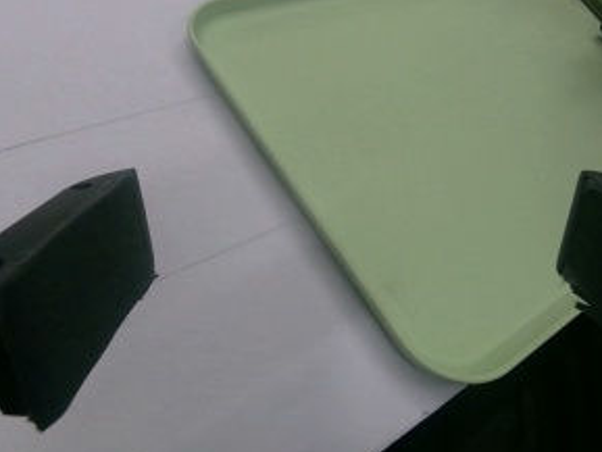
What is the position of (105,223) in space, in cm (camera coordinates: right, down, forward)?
(-3.4, 0.0, 8.0)

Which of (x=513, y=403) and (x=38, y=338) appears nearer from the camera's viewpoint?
(x=38, y=338)

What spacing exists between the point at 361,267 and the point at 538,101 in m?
0.190

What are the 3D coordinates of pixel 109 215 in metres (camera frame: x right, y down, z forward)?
(-0.033, -0.002, 0.081)

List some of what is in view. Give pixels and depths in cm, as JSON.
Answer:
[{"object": "green tray", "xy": [423, 159], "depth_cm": 25.5}]

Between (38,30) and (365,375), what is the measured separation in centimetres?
26.1

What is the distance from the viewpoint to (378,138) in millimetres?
257

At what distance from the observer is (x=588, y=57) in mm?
341

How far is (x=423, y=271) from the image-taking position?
0.219 m

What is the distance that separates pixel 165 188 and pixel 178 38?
0.111 metres

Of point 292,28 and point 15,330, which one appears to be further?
point 292,28

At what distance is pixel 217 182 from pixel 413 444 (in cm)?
15.0

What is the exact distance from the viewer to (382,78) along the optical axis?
28.4 cm

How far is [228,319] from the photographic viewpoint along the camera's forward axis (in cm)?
19.5

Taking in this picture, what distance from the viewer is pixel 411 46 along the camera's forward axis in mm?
305

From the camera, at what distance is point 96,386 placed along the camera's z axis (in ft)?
0.569

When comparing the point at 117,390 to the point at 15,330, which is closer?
the point at 15,330

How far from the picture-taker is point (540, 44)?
0.338 m
